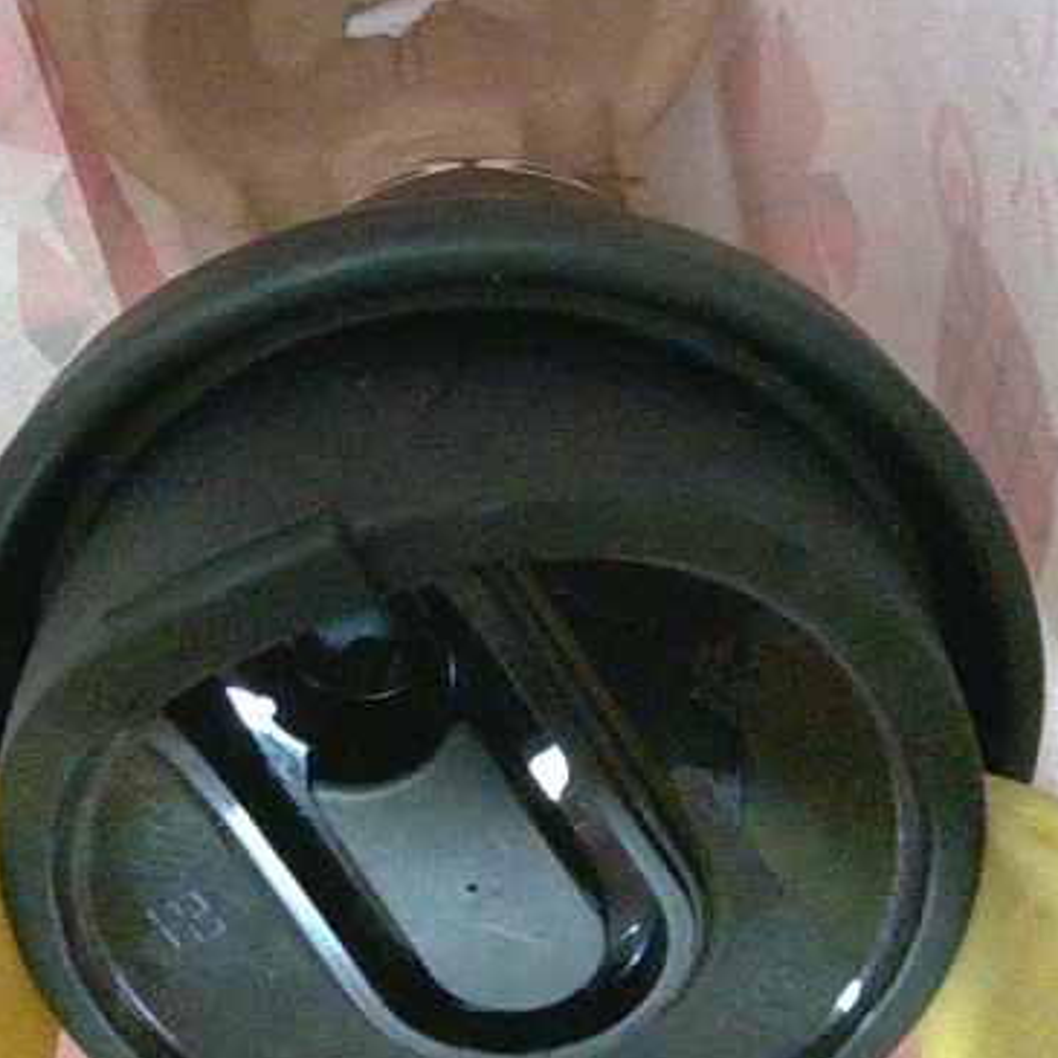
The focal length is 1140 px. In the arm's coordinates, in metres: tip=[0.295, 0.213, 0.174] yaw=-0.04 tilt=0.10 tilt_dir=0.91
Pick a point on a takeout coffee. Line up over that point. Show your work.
Takeout coffee: pixel (488, 694)
Spot straight below the gripper: (491, 839)
Gap right in the picture ≈ -0.001 m
Gap up in the picture ≈ 0.023 m
Picture right, in the arm's axes = (cos(yaw), sin(yaw)) = (cos(-0.04), sin(-0.04)) = (0.999, -0.040)
Picture up, in the arm's axes = (-sin(yaw), cos(yaw)) = (0.040, 0.999)
Move = gap right * picture right + gap up * picture up = -0.001 * (0.999, -0.040) + 0.023 * (0.040, 0.999) = (0.000, 0.023) m
Target = tip + move = (0.295, 0.213) + (0.000, 0.023) = (0.295, 0.236) m
Length of the move = sqrt(0.000^2 + 0.023^2) = 0.023 m
Lined up already (within 0.02 m)? 0.023 >= 0.02, so no
